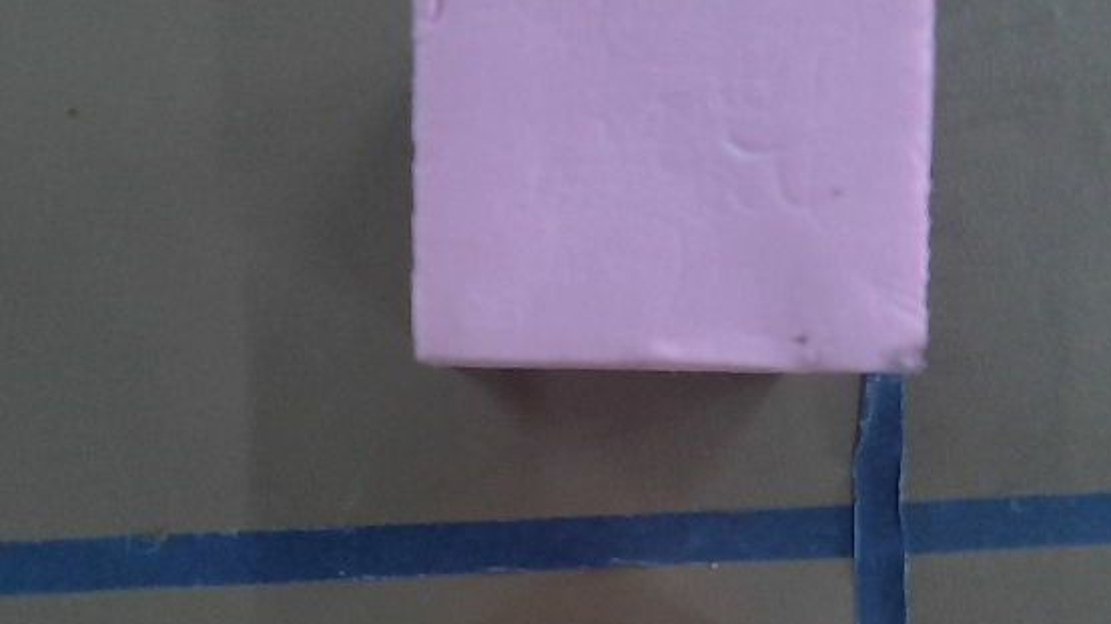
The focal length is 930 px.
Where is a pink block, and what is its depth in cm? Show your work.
Position in the image: (672, 123)
Endpoints: (416, 151), (929, 151)
Span in the image = 929 - 416 = 513 px
True span ≈ 6.1 cm
Distance = focal length · true span / span in the image = 930 · 6.1 / 513 = 11.1 cm
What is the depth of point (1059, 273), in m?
0.173
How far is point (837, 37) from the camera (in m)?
0.111
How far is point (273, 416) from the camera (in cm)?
16.8
